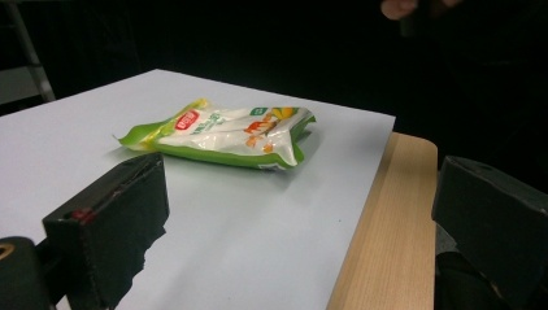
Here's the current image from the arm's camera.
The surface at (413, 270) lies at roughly 23.5 cm from the camera.
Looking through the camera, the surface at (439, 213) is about 8.9 cm away.
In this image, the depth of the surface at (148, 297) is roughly 18.6 cm.
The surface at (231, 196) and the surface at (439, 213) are 20.9 cm apart.
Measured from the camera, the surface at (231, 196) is 27.4 cm away.
